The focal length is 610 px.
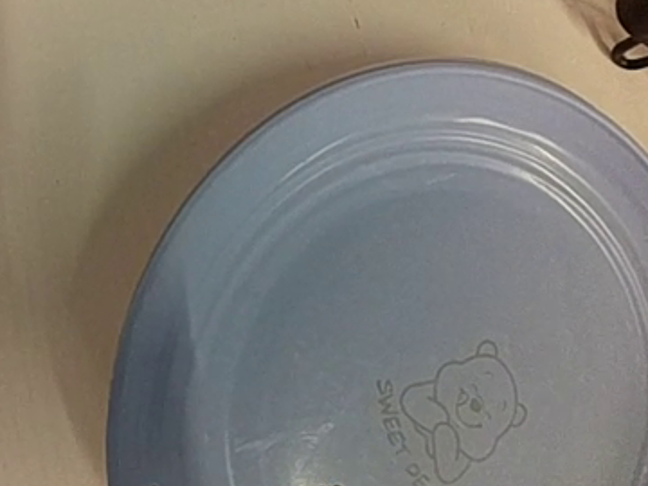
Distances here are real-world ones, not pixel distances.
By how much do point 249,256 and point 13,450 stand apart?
9.8 centimetres

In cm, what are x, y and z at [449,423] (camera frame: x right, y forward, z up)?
(3.8, 17.4, -5.3)

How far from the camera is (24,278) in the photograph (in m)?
0.169

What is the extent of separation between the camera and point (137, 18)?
181 mm

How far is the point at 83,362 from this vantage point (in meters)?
0.172

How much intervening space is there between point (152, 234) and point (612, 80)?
0.607 ft

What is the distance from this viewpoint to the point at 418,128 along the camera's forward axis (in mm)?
168

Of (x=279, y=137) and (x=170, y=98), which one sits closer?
(x=279, y=137)

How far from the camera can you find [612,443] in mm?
189

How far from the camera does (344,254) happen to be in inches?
6.63

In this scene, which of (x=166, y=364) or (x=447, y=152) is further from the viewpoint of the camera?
(x=447, y=152)

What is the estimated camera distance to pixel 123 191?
177 mm

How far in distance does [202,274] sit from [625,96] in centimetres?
18.3

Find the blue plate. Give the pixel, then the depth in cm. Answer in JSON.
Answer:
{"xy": [432, 360], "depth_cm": 17.4}

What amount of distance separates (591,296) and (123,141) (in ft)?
0.515

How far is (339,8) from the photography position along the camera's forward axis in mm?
197

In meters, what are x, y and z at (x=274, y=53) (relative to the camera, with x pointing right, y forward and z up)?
(-0.015, 0.191, 0.061)
